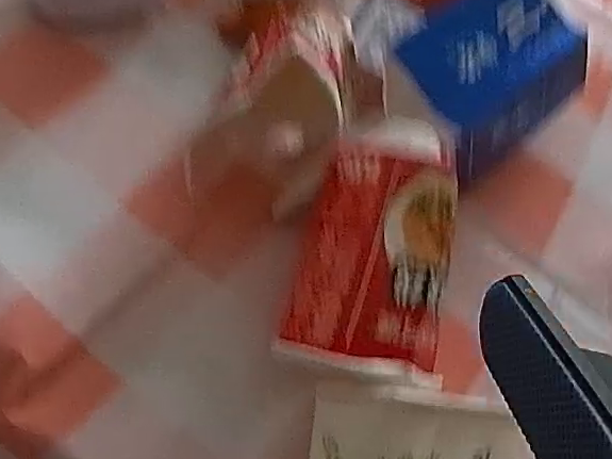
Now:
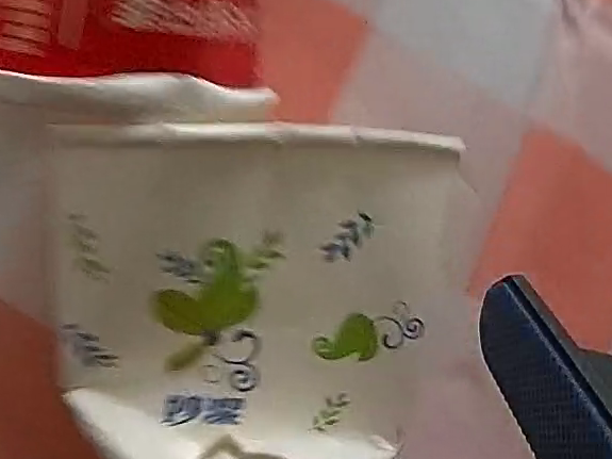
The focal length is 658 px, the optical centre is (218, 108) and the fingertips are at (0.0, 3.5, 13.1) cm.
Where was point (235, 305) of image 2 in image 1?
out of view
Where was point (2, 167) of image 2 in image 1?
[263, 405]
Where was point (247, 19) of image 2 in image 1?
[434, 336]
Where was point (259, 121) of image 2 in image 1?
[434, 392]
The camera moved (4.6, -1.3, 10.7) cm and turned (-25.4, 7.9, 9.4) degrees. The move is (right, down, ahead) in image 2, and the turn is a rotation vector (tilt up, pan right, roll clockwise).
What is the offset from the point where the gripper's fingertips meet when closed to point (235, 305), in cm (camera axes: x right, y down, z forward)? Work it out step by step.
In image 1: out of view, so can't triangulate
Depth ≈ 13.0 cm
Right of the camera = (x - centre x) * depth / focal length = (235 - 218) * 13.0 / 658 = 0.3 cm
Down from the camera = (y - centre y) * depth / focal length = (305 - 108) * 13.0 / 658 = 3.9 cm
Offset = (right, down, depth) - fingertips = (0.3, 3.9, 13.0) - (0.0, 3.5, 13.1) = (0.3, 0.4, -0.1) cm
Between the fingers? yes
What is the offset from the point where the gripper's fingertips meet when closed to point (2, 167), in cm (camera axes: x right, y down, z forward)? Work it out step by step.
In image 1: (263, 405)
Lens distortion: too large to triangulate
Depth ≈ 15.4 cm
Right of the camera ≈ -5.3 cm
Down from the camera ≈ 1.5 cm
Offset = (right, down, depth) - fingertips = (-5.3, 1.5, 15.4) - (0.0, 3.5, 13.1) = (-5.3, -2.0, 2.3) cm
Between the fingers? no
